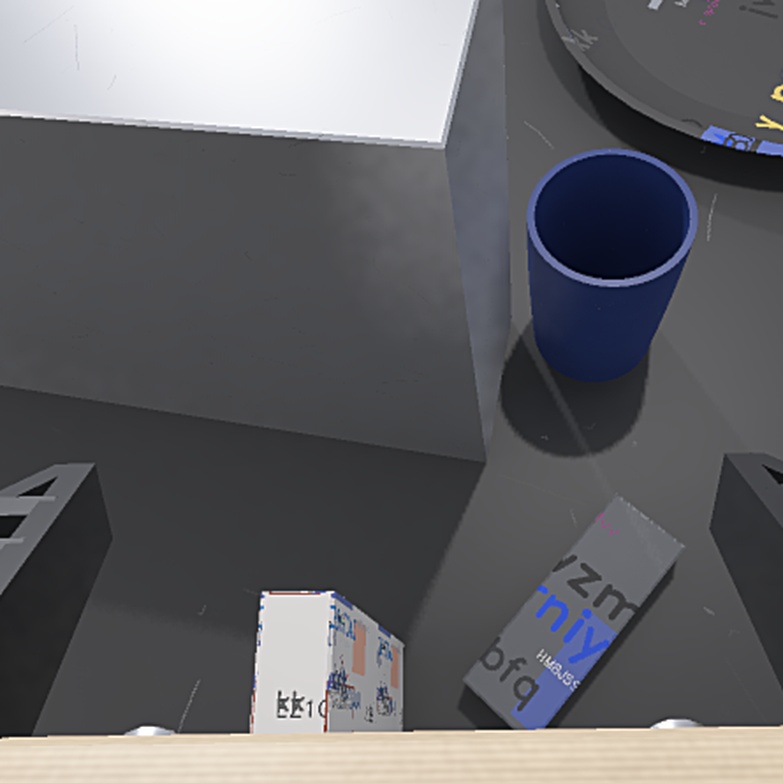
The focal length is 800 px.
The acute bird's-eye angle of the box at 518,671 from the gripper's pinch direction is 46 degrees.
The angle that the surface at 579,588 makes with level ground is 0 degrees.
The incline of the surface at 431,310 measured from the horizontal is 90 degrees.
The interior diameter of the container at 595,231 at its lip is 4.8 centimetres.
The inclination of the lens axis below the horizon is 65 degrees.
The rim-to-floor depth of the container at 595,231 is 7.7 centimetres.
